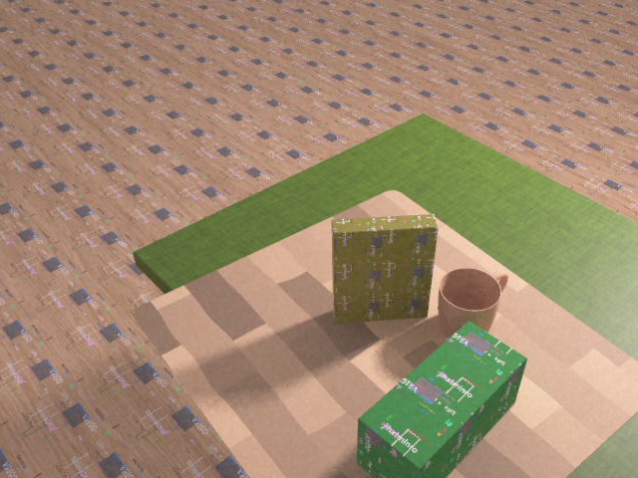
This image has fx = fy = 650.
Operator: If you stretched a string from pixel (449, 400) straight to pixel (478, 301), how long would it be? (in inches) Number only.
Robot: 8.5
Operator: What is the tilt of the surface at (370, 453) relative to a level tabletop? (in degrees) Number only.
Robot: 90
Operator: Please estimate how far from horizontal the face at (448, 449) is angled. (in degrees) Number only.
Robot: 90
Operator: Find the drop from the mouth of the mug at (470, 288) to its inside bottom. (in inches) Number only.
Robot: 2.4
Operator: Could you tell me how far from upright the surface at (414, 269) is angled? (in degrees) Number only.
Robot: 0
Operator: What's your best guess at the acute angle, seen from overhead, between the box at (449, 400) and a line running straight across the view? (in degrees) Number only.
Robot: 43
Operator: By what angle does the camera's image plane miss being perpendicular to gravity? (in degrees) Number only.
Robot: 50
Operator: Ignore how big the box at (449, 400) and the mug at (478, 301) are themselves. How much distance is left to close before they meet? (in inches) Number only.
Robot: 1.1
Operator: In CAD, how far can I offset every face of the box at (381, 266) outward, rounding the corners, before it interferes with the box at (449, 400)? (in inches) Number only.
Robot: 3.3
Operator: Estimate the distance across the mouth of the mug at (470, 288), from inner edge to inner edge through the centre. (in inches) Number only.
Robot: 2.8
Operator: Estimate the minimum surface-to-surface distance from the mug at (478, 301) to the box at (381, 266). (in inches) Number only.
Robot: 0.4
